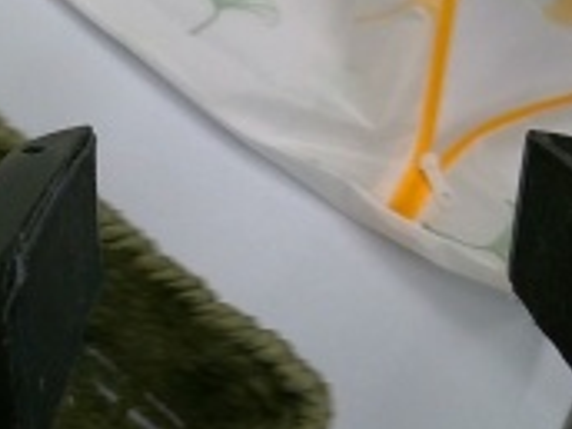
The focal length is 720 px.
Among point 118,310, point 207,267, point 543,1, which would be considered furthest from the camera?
point 543,1

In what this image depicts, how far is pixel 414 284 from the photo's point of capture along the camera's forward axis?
1.030 ft

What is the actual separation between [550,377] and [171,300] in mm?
215

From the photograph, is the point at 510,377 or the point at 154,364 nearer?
the point at 154,364

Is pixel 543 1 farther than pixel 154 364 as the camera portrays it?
Yes

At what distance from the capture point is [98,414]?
0.25 metres

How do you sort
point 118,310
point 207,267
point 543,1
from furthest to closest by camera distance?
1. point 543,1
2. point 207,267
3. point 118,310

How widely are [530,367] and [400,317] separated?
63 millimetres

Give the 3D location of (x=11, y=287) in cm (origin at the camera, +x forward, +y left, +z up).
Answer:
(7.2, 2.8, -0.7)

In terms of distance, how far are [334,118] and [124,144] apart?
0.312 feet

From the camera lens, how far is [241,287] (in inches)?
11.31

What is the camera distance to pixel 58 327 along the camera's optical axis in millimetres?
84

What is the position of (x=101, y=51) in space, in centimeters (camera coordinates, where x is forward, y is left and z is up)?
(29.8, 7.9, 6.9)

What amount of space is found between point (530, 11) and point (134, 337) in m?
0.29

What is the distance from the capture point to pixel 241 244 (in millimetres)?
293

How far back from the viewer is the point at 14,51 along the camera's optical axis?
0.935ft

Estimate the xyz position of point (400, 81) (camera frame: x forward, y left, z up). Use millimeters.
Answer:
(345, -54, 64)

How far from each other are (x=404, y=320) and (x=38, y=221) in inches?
9.62

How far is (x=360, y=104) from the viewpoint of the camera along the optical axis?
332mm

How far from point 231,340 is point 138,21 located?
0.19 meters

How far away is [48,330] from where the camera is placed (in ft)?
0.27

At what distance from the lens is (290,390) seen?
16.3 centimetres
